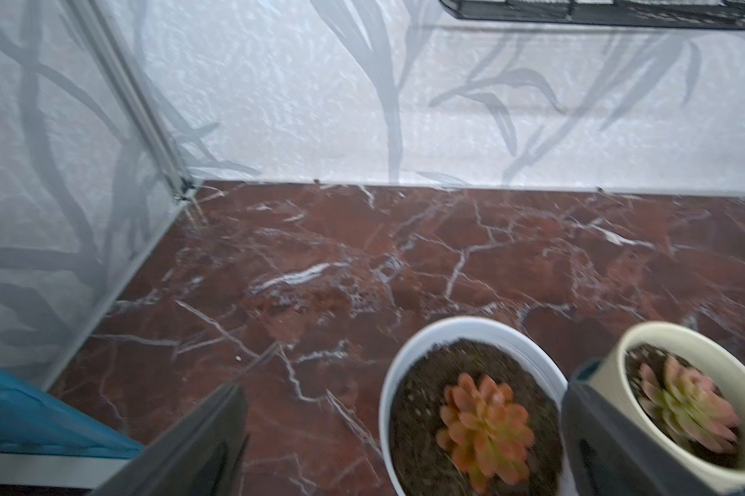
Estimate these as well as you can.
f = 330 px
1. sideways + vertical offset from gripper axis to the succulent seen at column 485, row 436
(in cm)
Right by 5.5 cm and down by 12.7 cm.
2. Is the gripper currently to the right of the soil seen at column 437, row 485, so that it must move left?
No.
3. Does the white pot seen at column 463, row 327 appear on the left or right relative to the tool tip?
Right.
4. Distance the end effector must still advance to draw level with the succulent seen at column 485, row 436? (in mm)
~66 mm.
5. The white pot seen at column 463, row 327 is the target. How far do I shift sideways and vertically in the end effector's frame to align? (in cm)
Right by 4.9 cm and down by 10.4 cm.
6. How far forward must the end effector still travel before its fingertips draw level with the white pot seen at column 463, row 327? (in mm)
~132 mm.
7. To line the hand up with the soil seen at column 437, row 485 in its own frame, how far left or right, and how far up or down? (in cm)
Right by 2.2 cm and down by 14.4 cm.
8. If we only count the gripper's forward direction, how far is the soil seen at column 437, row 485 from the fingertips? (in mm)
~48 mm.
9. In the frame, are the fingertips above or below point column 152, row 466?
Above.
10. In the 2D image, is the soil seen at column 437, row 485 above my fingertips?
No.
